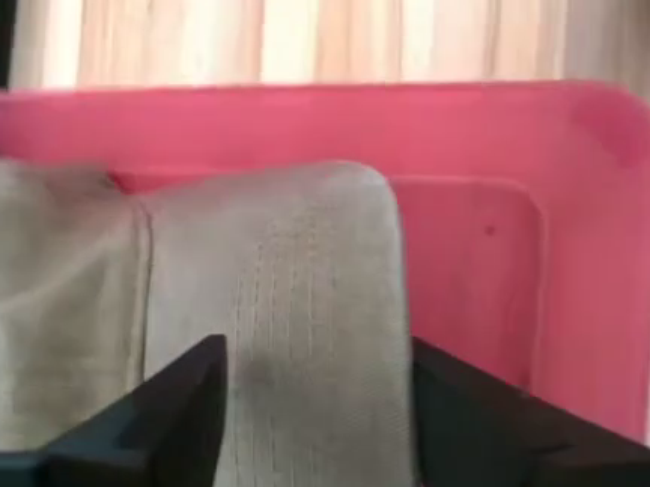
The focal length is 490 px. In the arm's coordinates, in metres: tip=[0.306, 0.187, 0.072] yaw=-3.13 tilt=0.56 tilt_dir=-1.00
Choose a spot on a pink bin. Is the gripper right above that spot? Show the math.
Pink bin: at (524, 164)
Spot straight below the gripper: (313, 359)
Error right in the picture ≈ 0.060 m
Error up in the picture ≈ 0.064 m
Picture right, in the arm's axes = (cos(yaw), sin(yaw)) = (cos(-3.13), sin(-3.13)) = (-1.000, -0.012)
Picture up, in the arm's axes = (-sin(yaw), cos(yaw)) = (0.012, -1.000)
Move = error right × picture right + error up × picture up = 0.060 × (-1.000, -0.012) + 0.064 × (0.012, -1.000) = (-0.059, -0.065) m
New position = tip + move = (0.306, 0.187) + (-0.059, -0.065) = (0.247, 0.122) m
Distance to move = √((-0.059)² + (-0.065)²) = 0.088 m
Lined up (within 0.02 m)? 0.088 ≥ 0.02, so no
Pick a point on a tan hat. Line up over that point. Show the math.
Tan hat: at (72, 278)
Spot straight below the gripper: (313, 359)
Error right in the picture ≈ -0.077 m
Error up in the picture ≈ 0.023 m
Picture right, in the arm's axes = (cos(yaw), sin(yaw)) = (cos(-3.13), sin(-3.13)) = (-1.000, -0.012)
Picture up, in the arm's axes = (-sin(yaw), cos(yaw)) = (0.012, -1.000)
Move = error right × picture right + error up × picture up = -0.077 × (-1.000, -0.012) + 0.023 × (0.012, -1.000) = (0.077, -0.022) m
New position = tip + move = (0.306, 0.187) + (0.077, -0.022) = (0.383, 0.165) m
Distance to move = √(0.077² + (-0.022)²) = 0.080 m
Lined up already (within 0.02 m)? 0.080 ≥ 0.02, so no
